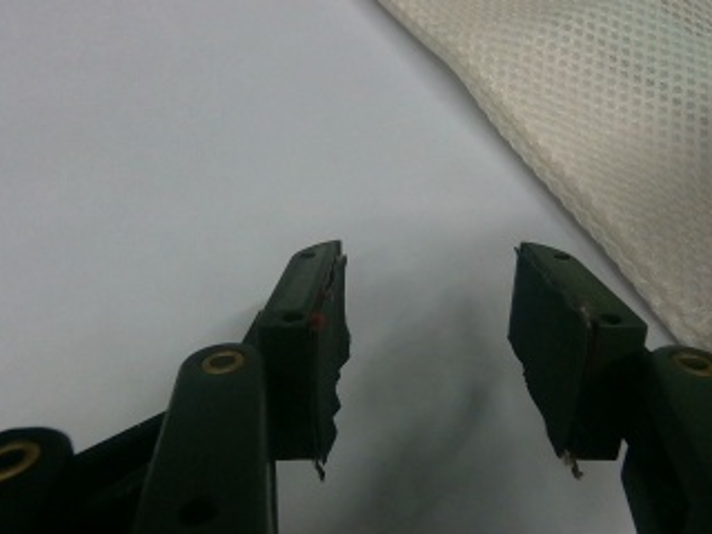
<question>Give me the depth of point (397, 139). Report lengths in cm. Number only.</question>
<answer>15.9</answer>
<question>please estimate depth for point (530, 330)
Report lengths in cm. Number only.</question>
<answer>9.0</answer>
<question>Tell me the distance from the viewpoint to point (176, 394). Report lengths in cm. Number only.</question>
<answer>6.5</answer>
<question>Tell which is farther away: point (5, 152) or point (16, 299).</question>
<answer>point (5, 152)</answer>
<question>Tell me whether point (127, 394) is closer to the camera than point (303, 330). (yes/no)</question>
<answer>No.</answer>
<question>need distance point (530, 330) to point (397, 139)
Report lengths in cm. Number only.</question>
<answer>9.0</answer>
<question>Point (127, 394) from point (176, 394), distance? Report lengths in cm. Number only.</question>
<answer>6.9</answer>
